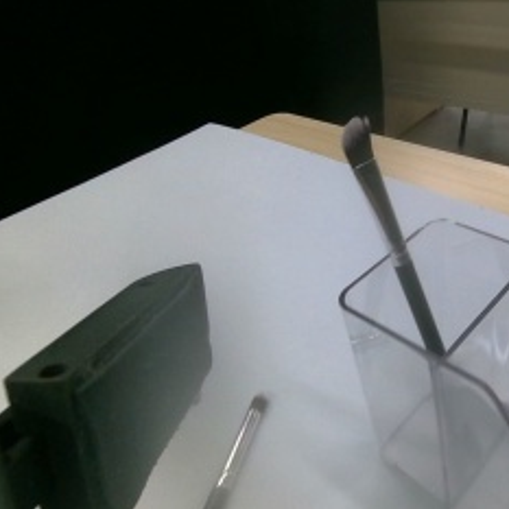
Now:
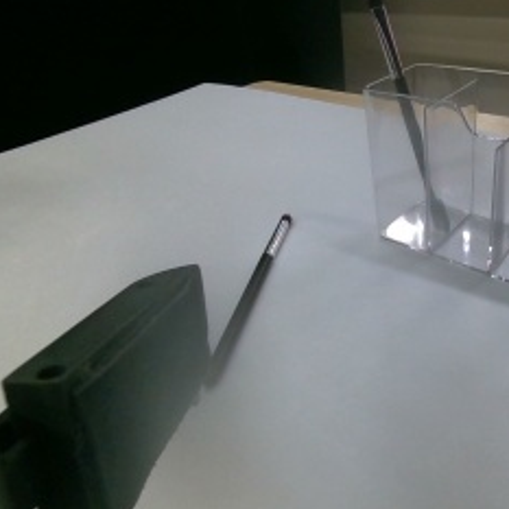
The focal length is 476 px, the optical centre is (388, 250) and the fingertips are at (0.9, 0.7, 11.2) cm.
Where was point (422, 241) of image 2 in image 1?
[439, 486]
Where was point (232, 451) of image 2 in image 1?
out of view
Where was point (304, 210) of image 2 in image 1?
[285, 379]
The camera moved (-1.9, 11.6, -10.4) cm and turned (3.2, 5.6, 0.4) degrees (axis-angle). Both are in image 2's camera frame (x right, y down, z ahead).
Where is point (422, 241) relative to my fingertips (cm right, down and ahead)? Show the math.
Same point in image 1: (439, 486)
Lens distortion: small
Without the rotation = (439, 486) rotated by (-3.2, -5.6, -0.4) degrees = (395, 518)
Parallax in y = 518 - 241 = 277 px
Pixels from centre = 518 - 250 = 268 px
Depth = (focal length · move down - pixels from centre · move ahead) / parallax = (476 · 11.6 - 268 · (-10.4)) / 277 = (5521.6 - (-2787.2)) / 277 = 8308.8 / 277 = 30.0 cm
Right of the camera = (x - centre x) · depth / focal length = (422 - 388) · 30.0 / 476 = 2.1 cm
Down from the camera = (y - centre y) · depth / focal length = (241 - 250) · 30.0 / 476 = -0.6 cm
Offset = (right, down, depth) - fingertips = (2.1, -0.6, 30.0) - (0.9, 0.7, 11.2) = (1.2, -1.3, 18.8) cm
Is that point where the fingertips would close? no
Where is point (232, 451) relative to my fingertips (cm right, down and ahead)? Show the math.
Same point in image 1: out of view, so can't triangulate
Depth ≈ 19.8 cm
Right of the camera = (x - centre x) · depth / focal length = (232 - 388) · 19.8 / 476 = -6.5 cm
Down from the camera = (y - centre y) · depth / focal length = (451 - 250) · 19.8 / 476 = 8.4 cm
Offset = (right, down, depth) - fingertips = (-6.5, 8.4, 19.8) - (0.9, 0.7, 11.2) = (-7.4, 7.7, 8.6) cm
Is that point where the fingertips would close? no
